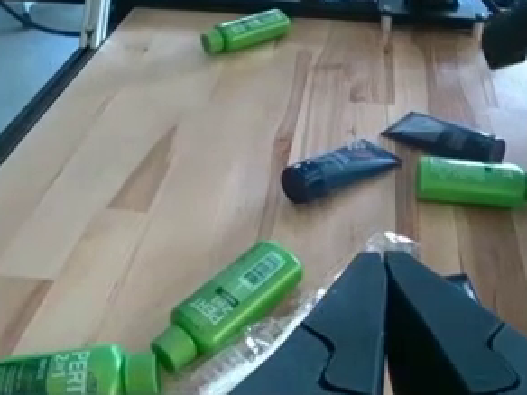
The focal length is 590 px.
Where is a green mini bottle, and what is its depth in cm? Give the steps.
Position in the image: (237, 35)
Edges: (203, 44), (289, 20)
Size in pixels = √((289 - 203)² + (44 - 20)²) = 89 px
Physical size ≈ 10.0 cm
Depth = focal length × physical size / size in pixels = 590 × 10.0 / 89 = 66.3 cm
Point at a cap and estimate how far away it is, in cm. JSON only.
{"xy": [175, 350], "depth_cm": 31.3}
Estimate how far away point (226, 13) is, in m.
0.697
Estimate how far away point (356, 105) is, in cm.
55.2
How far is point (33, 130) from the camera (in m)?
0.499
